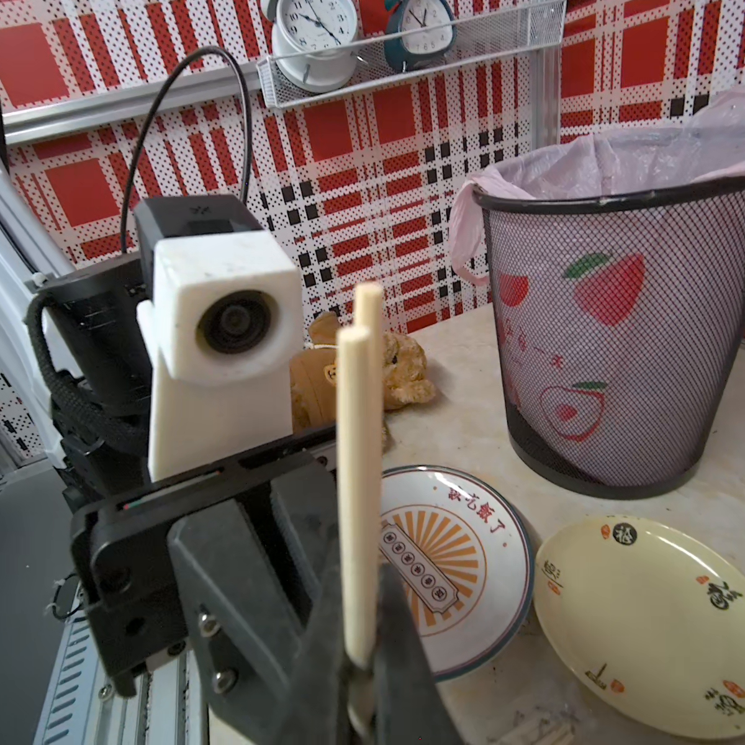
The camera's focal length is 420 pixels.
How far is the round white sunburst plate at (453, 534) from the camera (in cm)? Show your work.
Actual span: about 18.2 cm
Edge pixels: (421, 465), (499, 649)
Span in pixels = sqrt((499 - 421)^2 + (649 - 465)^2) = 200 px
Depth = focal length * actual span / span in pixels = 420 * 18.2 / 200 = 38.2 cm
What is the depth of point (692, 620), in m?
0.304
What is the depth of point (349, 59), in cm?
54.4
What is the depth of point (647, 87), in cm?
60.6
